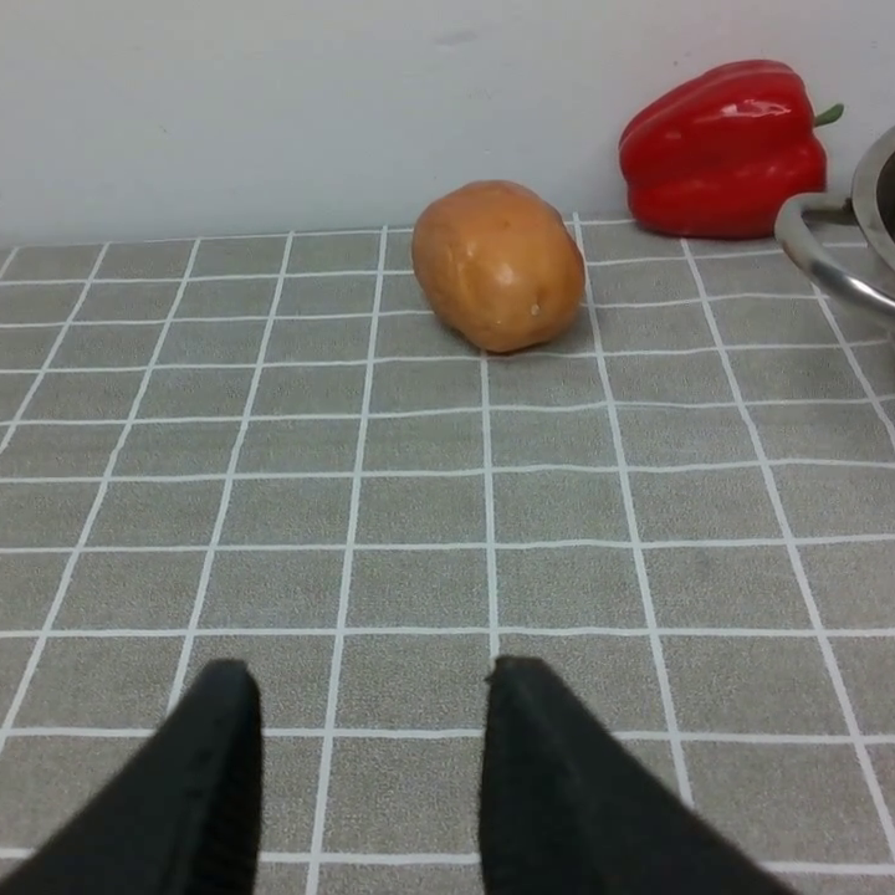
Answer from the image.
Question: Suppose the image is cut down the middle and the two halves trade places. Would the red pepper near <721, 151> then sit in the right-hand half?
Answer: no

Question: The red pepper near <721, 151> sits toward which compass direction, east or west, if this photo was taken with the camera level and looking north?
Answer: east

